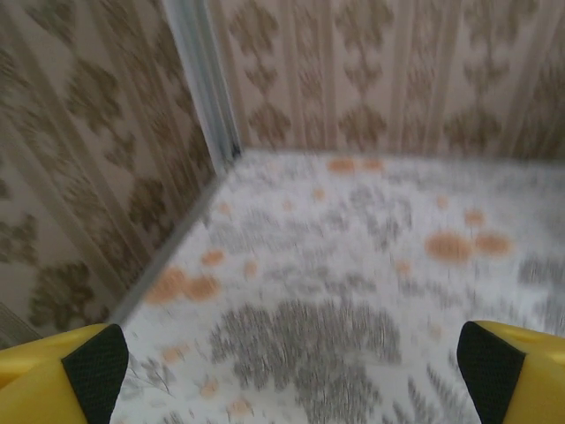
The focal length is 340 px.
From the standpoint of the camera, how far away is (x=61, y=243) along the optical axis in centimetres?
32.2

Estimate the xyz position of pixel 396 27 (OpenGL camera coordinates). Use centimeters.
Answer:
(13.0, 21.5, -39.8)

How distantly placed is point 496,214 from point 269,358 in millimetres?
274

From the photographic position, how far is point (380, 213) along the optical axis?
0.38 m

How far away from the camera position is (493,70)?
1.300 feet

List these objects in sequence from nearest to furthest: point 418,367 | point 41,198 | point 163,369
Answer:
point 418,367 → point 163,369 → point 41,198

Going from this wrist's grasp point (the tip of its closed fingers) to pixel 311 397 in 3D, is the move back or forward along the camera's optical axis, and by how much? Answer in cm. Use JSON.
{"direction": "forward", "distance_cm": 15.3}

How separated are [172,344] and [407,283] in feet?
0.70

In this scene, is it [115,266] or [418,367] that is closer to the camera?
[418,367]

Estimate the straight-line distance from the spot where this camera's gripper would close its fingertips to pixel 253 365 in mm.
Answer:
198

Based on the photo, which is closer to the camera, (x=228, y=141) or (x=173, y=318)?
(x=173, y=318)

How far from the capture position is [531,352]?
7.1cm

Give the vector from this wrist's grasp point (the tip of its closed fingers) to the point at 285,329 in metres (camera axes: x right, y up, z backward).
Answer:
(-0.002, -0.064, -0.195)

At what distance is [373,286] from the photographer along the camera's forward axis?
1.021 feet

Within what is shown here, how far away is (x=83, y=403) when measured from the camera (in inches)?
3.03

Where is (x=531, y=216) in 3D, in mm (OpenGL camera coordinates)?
(252, -4, -348)

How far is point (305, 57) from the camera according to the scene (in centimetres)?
45.2

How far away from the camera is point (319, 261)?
34.1cm

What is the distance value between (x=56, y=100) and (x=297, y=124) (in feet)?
1.03

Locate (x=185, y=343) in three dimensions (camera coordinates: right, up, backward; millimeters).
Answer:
(-85, -111, -292)

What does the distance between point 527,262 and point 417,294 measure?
0.353 ft

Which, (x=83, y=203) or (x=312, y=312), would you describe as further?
(x=83, y=203)

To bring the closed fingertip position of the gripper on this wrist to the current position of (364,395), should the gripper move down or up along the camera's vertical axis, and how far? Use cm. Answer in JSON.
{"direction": "down", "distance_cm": 9.5}

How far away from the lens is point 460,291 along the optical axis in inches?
11.61

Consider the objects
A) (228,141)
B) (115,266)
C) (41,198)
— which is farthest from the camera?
(228,141)

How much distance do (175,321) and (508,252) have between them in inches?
12.39

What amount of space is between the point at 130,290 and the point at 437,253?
1.140 ft
